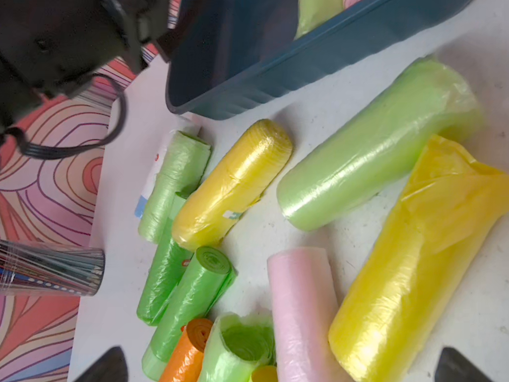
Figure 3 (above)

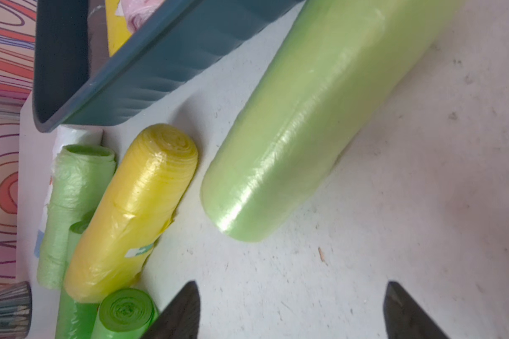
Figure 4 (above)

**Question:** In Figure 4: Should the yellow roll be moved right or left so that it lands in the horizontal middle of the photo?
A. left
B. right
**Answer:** B

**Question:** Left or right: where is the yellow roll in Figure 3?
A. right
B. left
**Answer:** A

